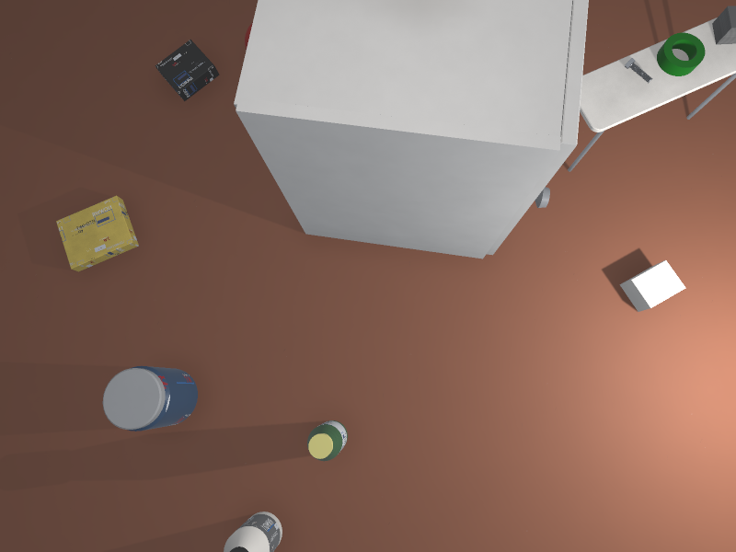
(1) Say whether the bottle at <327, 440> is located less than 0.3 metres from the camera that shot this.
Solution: nope
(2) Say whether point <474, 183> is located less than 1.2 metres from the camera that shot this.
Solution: yep
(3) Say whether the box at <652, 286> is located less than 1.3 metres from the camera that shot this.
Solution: yep
